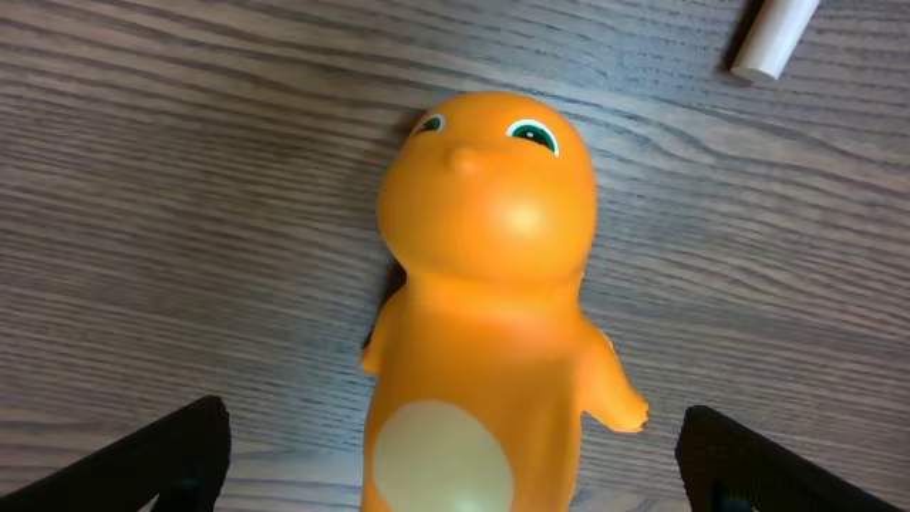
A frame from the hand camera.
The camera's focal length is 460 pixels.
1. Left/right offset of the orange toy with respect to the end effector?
Roughly 0.4 in right for the orange toy.
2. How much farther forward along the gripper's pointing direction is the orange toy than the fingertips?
Around 1.0 in to go.
